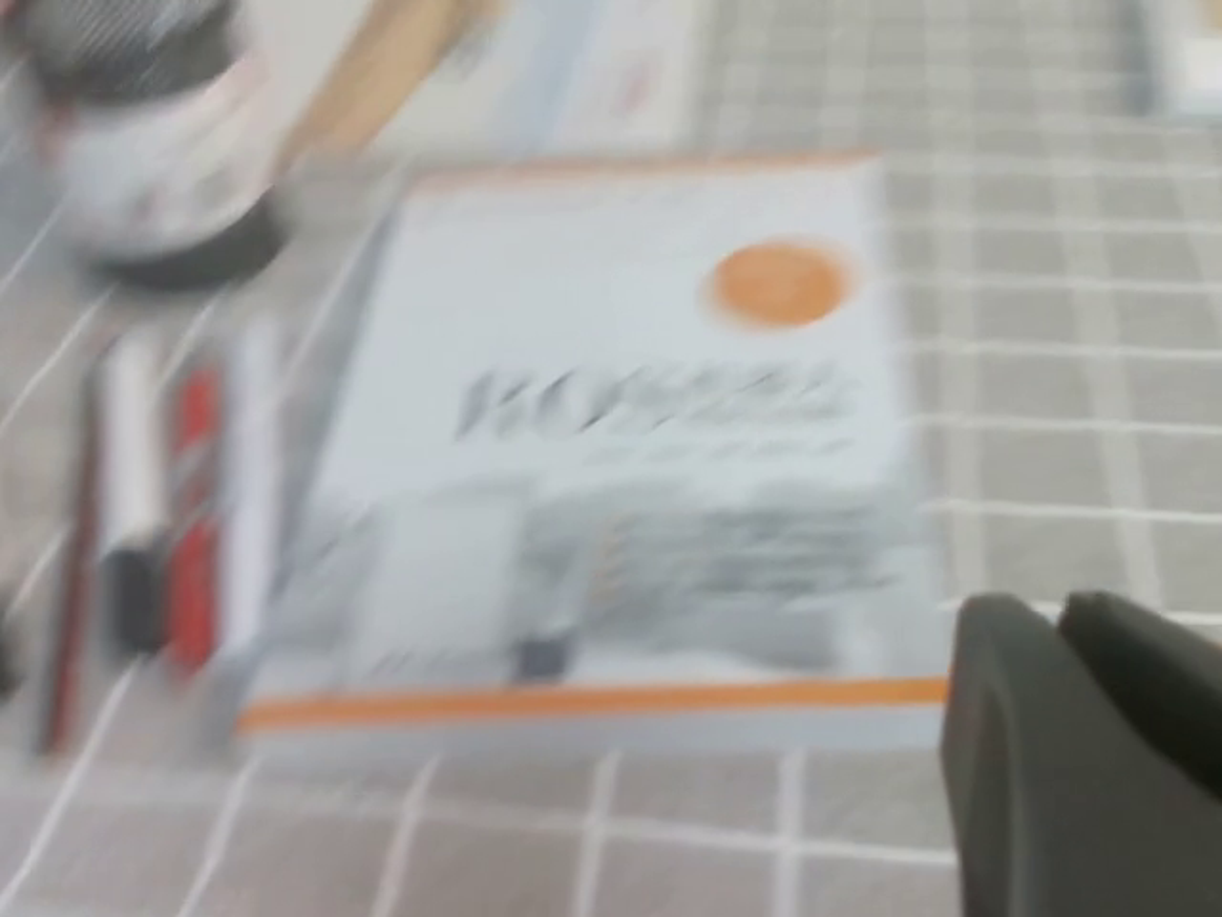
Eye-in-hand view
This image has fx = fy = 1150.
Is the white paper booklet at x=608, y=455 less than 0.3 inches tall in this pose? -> nope
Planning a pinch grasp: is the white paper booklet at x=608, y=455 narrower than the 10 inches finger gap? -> yep
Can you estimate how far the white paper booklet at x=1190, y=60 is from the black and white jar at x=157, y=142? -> 17.3 inches
